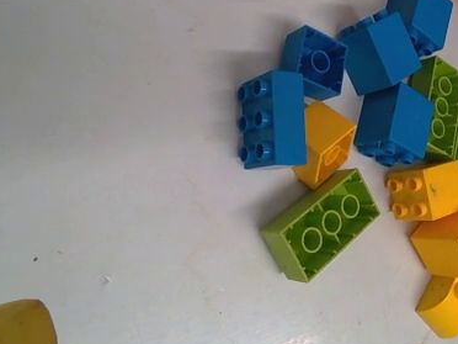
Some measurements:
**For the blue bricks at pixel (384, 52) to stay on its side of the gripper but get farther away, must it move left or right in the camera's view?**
Right.

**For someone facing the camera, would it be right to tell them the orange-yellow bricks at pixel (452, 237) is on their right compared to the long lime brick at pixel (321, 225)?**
No.

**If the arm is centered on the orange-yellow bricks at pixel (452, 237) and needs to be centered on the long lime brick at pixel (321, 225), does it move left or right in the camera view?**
Left.

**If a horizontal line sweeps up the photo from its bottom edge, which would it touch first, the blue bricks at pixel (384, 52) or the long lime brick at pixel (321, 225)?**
The long lime brick.

